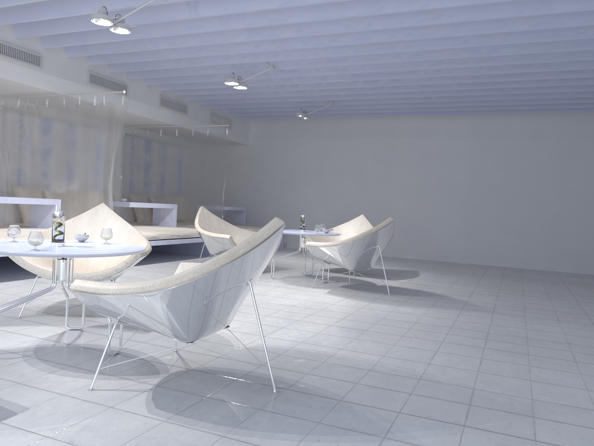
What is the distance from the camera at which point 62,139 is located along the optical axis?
6.01 metres

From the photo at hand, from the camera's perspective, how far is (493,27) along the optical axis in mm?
4601

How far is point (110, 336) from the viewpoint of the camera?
2.19 meters

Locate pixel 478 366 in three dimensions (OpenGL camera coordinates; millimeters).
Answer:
(981, -774, -2775)

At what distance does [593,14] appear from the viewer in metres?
4.29

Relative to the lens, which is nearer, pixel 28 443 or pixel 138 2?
pixel 28 443

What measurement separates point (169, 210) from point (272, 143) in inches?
120

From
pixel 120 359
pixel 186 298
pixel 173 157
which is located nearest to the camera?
pixel 186 298

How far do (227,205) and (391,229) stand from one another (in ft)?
20.1

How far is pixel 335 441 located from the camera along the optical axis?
1.79 m

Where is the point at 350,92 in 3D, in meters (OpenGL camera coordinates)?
(0.76, 1.86, -7.31)

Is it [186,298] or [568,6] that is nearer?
[186,298]

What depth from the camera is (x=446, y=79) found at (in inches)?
254

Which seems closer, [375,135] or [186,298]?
[186,298]

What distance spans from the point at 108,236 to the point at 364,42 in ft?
10.8

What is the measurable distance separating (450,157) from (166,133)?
15.7ft

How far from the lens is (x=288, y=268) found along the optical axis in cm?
679

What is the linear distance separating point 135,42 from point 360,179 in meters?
4.97

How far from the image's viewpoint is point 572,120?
8.16 metres

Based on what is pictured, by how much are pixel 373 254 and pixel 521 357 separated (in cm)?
223

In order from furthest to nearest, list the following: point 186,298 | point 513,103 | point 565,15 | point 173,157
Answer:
point 173,157 → point 513,103 → point 565,15 → point 186,298

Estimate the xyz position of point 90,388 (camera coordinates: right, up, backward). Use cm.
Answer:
(-86, -69, -214)

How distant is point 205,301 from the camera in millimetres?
2067
